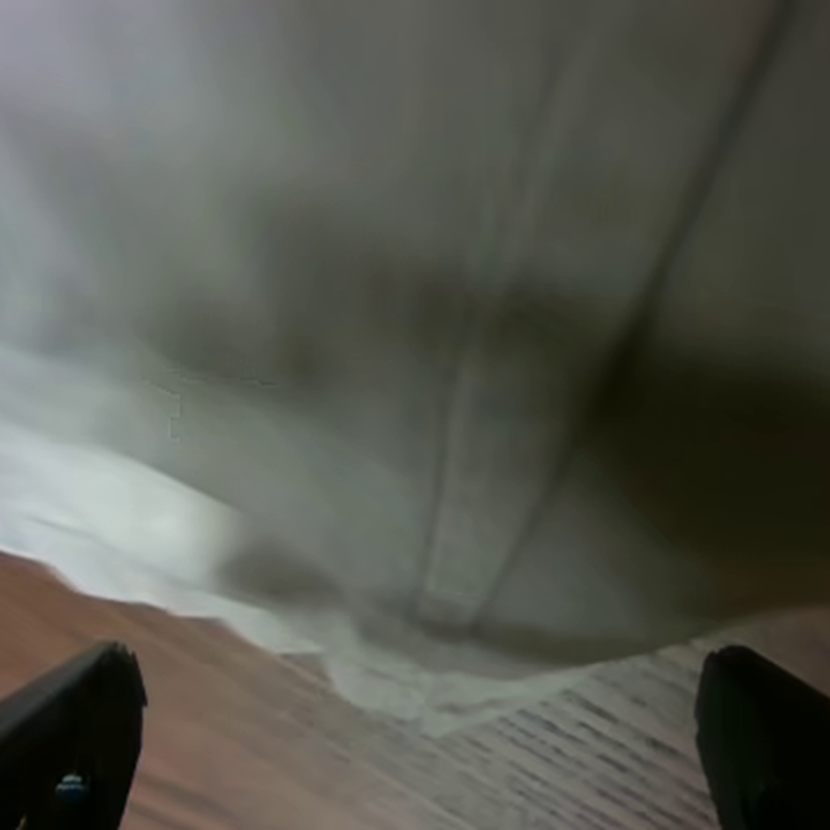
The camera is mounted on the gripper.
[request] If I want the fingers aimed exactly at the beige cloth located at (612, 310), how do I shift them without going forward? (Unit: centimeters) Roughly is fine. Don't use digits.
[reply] right by three centimetres and up by four centimetres
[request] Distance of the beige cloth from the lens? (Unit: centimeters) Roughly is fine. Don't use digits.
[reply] twelve centimetres
